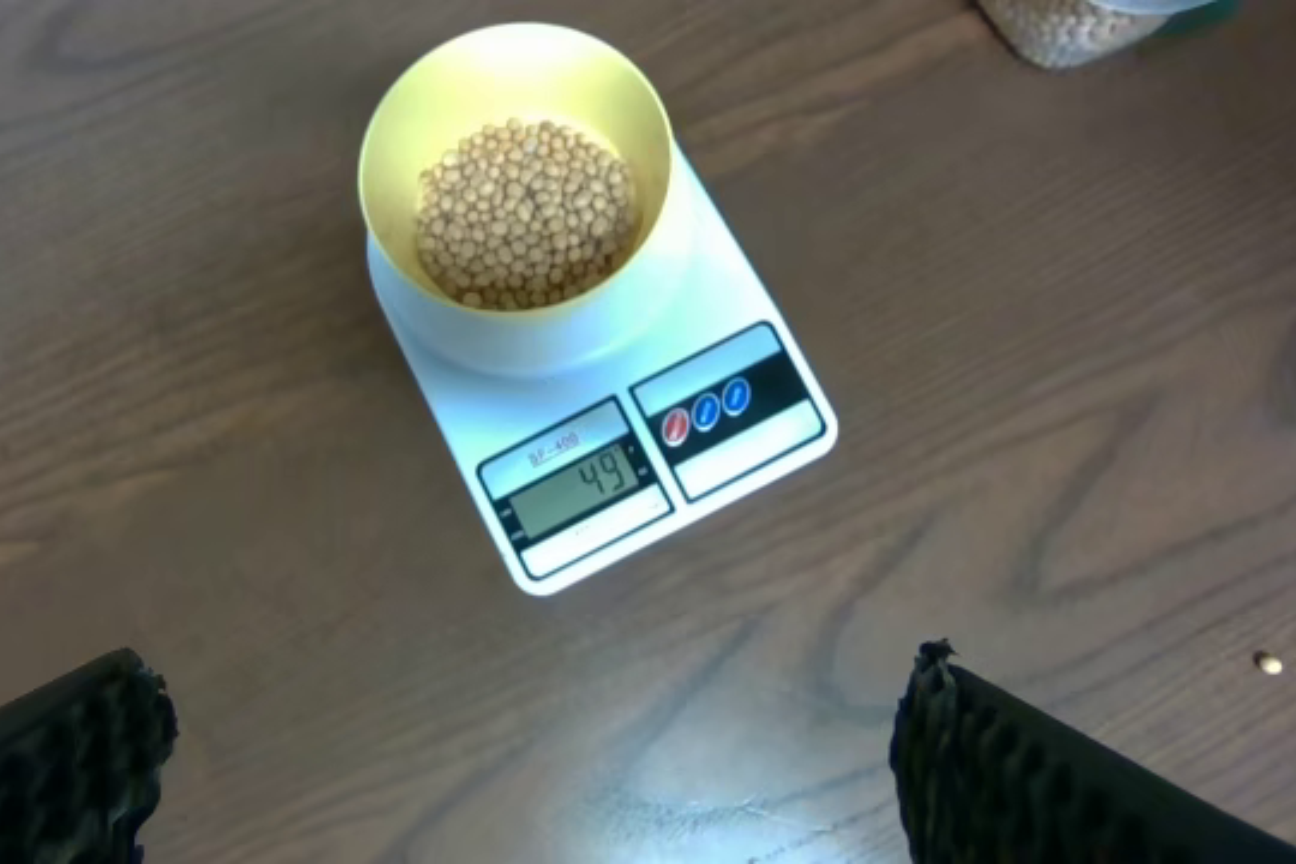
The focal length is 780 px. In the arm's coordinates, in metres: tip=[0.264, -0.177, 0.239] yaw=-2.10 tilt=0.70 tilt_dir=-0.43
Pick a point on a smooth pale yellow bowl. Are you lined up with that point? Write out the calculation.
Smooth pale yellow bowl: at (536, 73)
Spot straight below the gripper: (579, 646)
Error right in the picture ≈ -0.015 m
Error up in the picture ≈ 0.226 m
Picture right, in the arm's axes = (cos(yaw), sin(yaw)) = (cos(-2.10), sin(-2.10)) = (-0.505, -0.863)
Picture up, in the arm's axes = (-sin(yaw), cos(yaw)) = (0.863, -0.505)
Move = error right × picture right + error up × picture up = -0.015 × (-0.505, -0.863) + 0.226 × (0.863, -0.505) = (0.203, -0.101) m
New position = tip + move = (0.264, -0.177) + (0.203, -0.101) = (0.467, -0.278) m
Distance to move = √(0.203² + (-0.101)²) = 0.227 m
Lined up (within 0.02 m)? 0.227 ≥ 0.02, so no
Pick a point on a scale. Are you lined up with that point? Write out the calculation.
Scale: at (606, 452)
Spot straight below the gripper: (579, 646)
Error right in the picture ≈ 0.012 m
Error up in the picture ≈ 0.080 m
Picture right, in the arm's axes = (cos(yaw), sin(yaw)) = (cos(-2.10), sin(-2.10)) = (-0.505, -0.863)
Picture up, in the arm's axes = (-sin(yaw), cos(yaw)) = (0.863, -0.505)
Move = error right × picture right + error up × picture up = 0.012 × (-0.505, -0.863) + 0.080 × (0.863, -0.505) = (0.063, -0.051) m
New position = tip + move = (0.264, -0.177) + (0.063, -0.051) = (0.327, -0.228) m
Distance to move = √(0.063² + (-0.051)²) = 0.081 m
Lined up (within 0.02 m)? 0.081 ≥ 0.02, so no
